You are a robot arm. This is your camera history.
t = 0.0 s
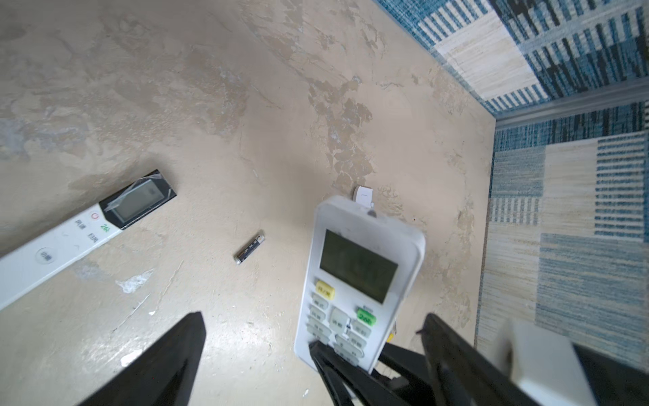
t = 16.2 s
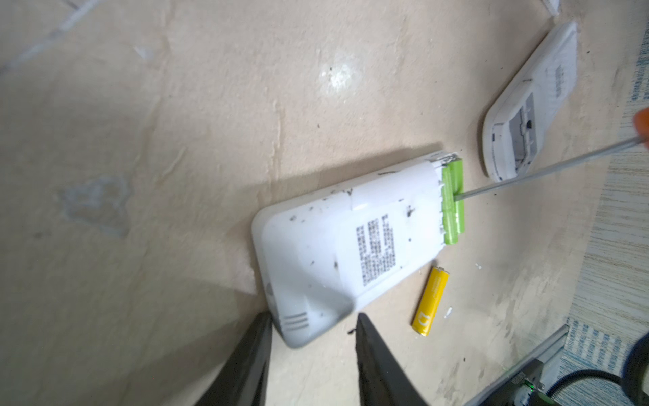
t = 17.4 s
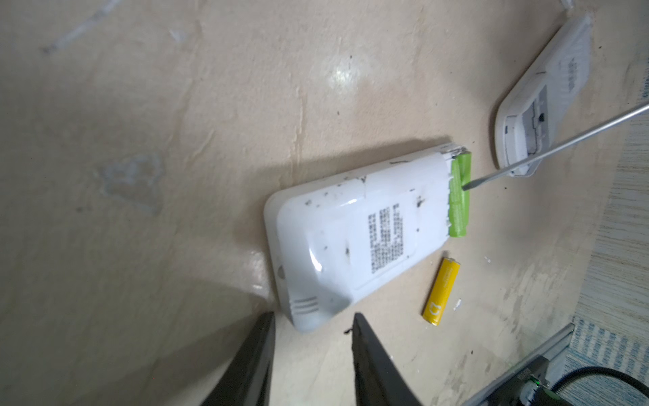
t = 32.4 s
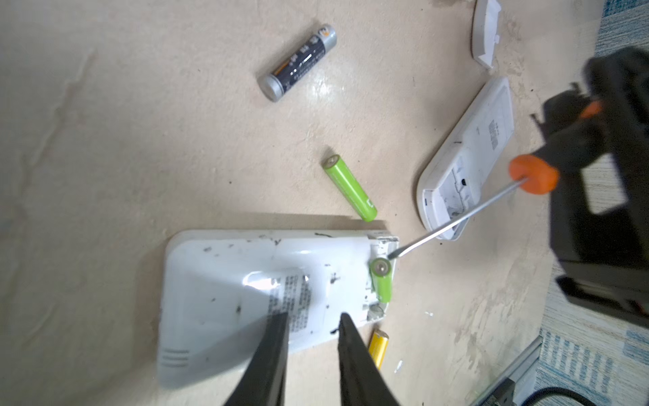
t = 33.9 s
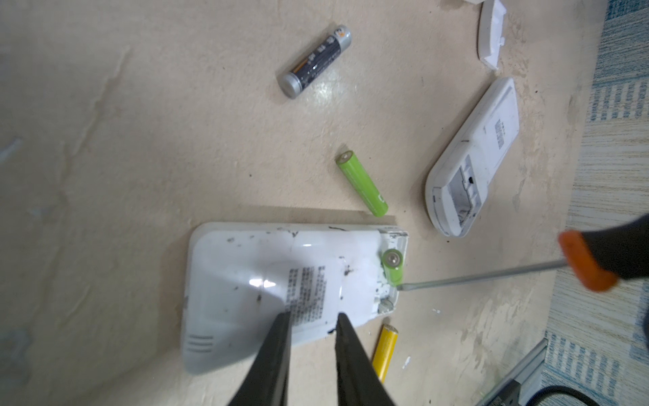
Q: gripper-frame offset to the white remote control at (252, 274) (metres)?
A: 0.022 to the left; 0.022 up; 0.006 forward
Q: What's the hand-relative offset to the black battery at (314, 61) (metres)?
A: 0.003 to the right; 0.092 up; 0.053 forward
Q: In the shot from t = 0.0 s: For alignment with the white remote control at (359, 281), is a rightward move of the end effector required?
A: yes
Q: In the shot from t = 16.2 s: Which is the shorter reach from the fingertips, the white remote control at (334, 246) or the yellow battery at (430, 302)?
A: white remote control
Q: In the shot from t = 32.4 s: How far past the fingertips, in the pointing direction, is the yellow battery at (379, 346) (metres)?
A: 0.033
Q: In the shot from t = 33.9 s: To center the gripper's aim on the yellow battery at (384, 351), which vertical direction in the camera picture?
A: down
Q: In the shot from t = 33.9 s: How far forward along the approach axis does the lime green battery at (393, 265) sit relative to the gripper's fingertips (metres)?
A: 0.034
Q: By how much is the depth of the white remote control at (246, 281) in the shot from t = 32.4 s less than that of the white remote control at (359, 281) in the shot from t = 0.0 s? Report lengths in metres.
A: 0.031
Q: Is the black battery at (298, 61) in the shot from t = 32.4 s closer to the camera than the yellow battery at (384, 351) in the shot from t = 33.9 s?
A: yes
